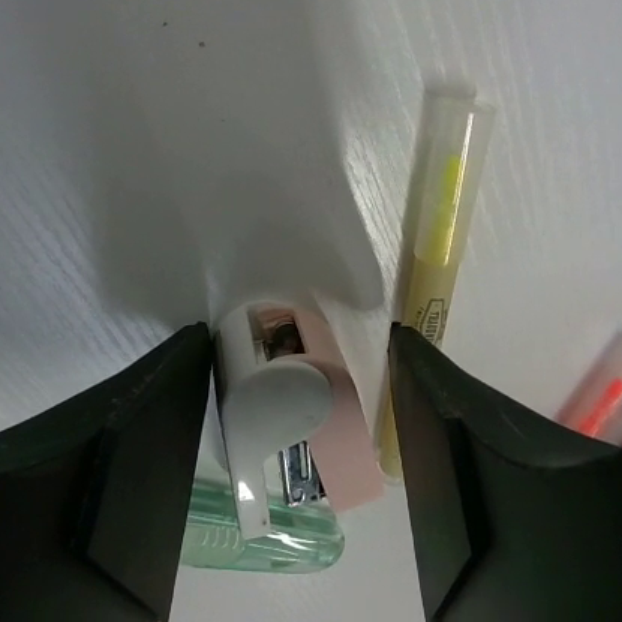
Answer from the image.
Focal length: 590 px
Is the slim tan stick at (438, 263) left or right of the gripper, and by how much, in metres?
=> It's 0.036 metres to the right.
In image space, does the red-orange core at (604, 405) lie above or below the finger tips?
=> In the image, the red-orange core at (604, 405) is below the finger tips.
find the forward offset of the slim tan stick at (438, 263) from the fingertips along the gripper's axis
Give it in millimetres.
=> Still 15 millimetres.
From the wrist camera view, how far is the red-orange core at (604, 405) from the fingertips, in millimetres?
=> About 115 millimetres.
